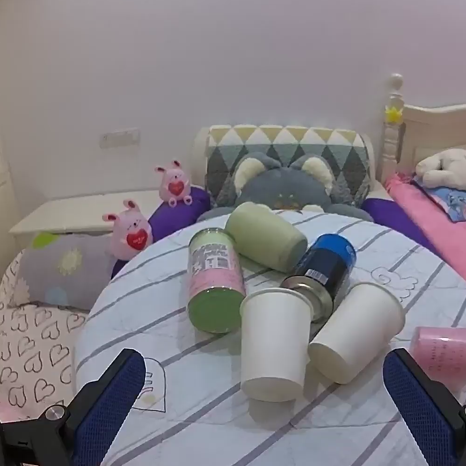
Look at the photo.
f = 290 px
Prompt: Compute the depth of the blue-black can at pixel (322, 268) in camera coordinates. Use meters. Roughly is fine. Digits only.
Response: 0.32

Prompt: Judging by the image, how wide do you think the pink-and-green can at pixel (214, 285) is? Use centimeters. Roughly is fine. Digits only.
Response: 6

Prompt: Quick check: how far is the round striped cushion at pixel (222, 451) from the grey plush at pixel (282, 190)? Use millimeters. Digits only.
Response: 889

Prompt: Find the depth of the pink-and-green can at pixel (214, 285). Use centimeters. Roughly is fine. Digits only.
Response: 28

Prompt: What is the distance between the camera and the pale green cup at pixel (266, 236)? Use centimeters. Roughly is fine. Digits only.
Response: 39

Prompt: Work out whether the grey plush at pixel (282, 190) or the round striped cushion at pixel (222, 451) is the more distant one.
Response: grey plush

